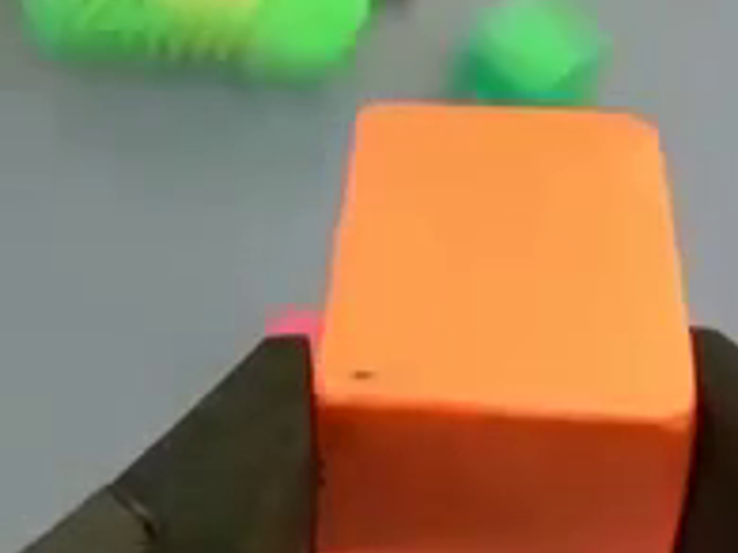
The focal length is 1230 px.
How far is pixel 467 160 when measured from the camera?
0.110 m

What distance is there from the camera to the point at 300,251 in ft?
1.083

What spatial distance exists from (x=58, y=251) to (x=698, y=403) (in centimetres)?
24.7

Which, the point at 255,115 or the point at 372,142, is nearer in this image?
the point at 372,142

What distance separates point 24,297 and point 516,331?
232 mm

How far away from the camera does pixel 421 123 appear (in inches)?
4.50

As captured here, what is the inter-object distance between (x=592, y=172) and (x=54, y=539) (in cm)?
6.0

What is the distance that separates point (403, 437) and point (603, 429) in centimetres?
1.5

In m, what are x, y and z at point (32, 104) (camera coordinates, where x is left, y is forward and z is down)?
(0.095, 0.340, -0.049)

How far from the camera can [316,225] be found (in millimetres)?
336

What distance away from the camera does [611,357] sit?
0.094m

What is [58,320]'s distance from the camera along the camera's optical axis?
30.5 centimetres

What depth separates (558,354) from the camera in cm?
9.4

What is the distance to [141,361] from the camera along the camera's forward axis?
0.302 m

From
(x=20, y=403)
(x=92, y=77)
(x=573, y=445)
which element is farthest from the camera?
(x=92, y=77)

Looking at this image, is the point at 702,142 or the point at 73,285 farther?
the point at 702,142

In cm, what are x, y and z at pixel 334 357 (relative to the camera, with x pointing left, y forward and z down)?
(0.3, 9.5, 0.6)
